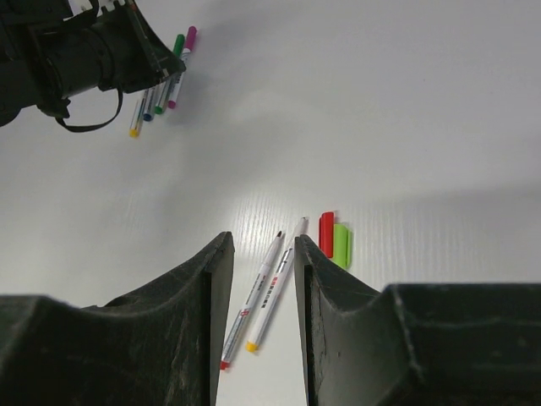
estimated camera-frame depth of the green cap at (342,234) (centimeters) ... 29.6
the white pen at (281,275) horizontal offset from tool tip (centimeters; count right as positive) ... 0.7
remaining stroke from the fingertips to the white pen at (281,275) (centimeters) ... 5.8
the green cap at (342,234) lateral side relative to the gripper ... right
